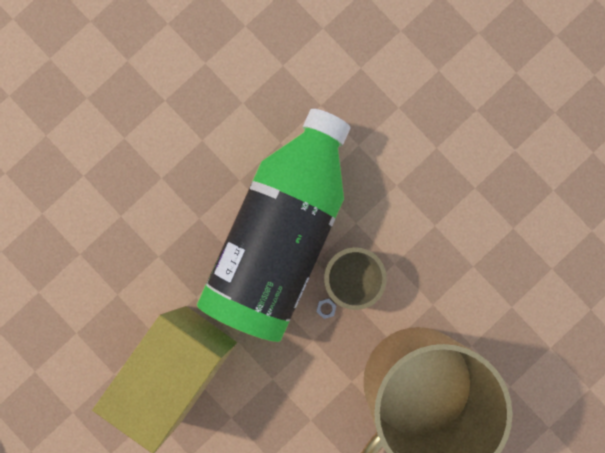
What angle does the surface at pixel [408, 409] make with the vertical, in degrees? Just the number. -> 90
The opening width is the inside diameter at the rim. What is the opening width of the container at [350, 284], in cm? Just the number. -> 4
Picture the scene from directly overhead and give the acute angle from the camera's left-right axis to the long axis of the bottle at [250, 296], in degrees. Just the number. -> 66
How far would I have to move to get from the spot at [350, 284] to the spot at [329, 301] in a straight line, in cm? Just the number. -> 2
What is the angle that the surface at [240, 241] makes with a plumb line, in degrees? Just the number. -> 52
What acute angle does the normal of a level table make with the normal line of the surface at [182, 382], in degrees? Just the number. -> 0
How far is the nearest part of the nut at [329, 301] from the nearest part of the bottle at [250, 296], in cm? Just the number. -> 2
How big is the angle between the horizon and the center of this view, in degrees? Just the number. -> 86
